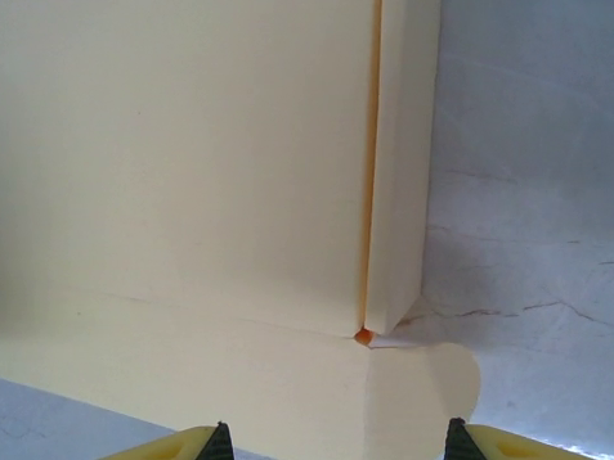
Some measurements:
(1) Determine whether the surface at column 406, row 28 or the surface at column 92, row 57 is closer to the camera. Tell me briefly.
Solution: Pretty sure it's the surface at column 406, row 28.
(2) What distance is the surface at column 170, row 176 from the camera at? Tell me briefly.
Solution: 0.124 metres or so.
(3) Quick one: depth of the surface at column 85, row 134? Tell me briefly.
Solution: It's roughly 0.138 metres from the lens.
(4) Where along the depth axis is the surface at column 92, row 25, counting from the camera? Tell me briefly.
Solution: Estimated at 0.132 metres.
